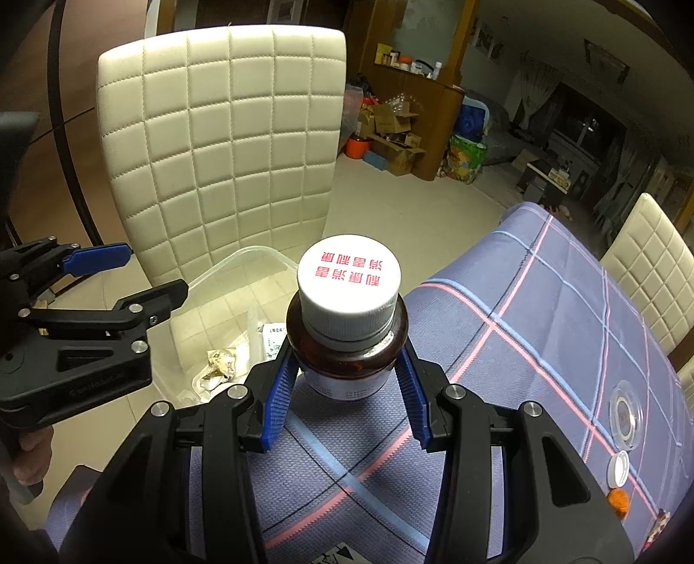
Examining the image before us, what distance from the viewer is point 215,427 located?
0.057 m

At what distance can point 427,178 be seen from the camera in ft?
6.958

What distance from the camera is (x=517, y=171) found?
10.570 feet

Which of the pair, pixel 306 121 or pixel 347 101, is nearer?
pixel 306 121

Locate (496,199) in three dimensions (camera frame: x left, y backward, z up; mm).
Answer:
(-1475, -2258, 778)

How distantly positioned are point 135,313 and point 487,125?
3032mm

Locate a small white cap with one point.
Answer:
(618, 469)

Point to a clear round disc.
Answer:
(625,414)

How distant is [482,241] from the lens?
30.1 centimetres

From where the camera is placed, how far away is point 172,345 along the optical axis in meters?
0.387

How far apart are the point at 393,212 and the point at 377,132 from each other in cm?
82.6

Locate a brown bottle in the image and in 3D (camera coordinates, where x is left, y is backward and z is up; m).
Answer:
(347,343), at (0.000, -0.077, -0.019)

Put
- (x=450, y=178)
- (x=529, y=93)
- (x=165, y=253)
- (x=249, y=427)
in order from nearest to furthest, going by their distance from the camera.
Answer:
(x=249, y=427) → (x=165, y=253) → (x=450, y=178) → (x=529, y=93)

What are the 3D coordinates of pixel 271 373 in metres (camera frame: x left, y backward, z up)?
(0.025, -0.084, -0.032)

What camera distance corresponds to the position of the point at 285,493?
0.101m

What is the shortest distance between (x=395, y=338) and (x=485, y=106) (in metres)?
2.864

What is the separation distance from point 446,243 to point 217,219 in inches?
57.09

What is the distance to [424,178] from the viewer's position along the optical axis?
6.981ft

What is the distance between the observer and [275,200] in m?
0.455
